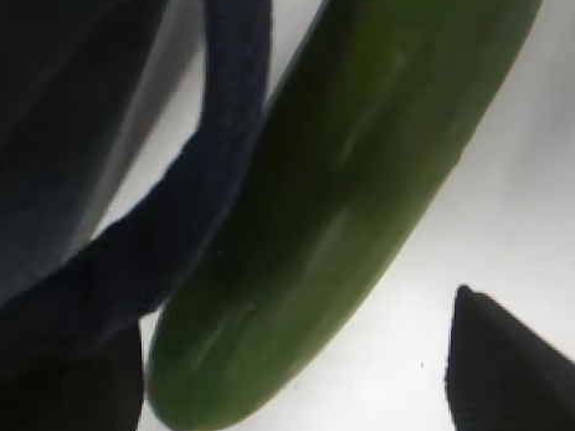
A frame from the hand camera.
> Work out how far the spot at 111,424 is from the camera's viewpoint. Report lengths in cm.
10.4 centimetres
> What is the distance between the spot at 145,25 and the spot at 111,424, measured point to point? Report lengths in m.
0.118 metres
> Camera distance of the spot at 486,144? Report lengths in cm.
16.4 centimetres
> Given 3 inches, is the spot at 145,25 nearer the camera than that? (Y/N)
N
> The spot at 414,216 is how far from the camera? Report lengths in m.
0.147 metres
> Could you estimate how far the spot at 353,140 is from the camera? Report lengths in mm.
137 millimetres
